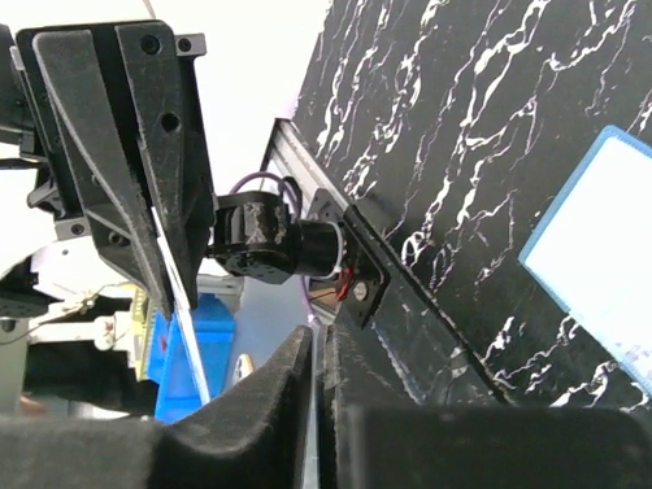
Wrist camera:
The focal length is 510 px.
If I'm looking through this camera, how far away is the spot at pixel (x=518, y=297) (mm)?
It's roughly 351 millimeters from the lens.
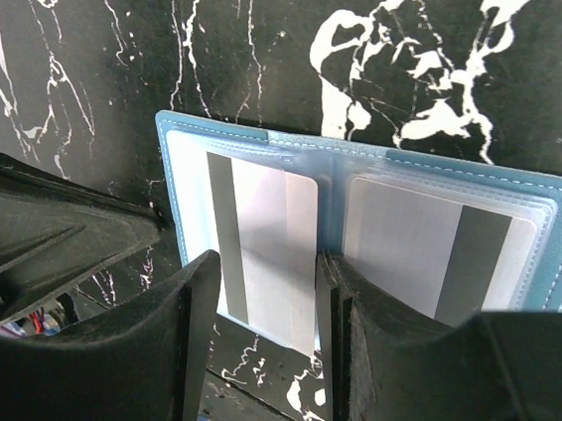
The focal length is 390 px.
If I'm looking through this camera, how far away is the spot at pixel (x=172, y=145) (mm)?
It's roughly 171 millimeters from the lens.
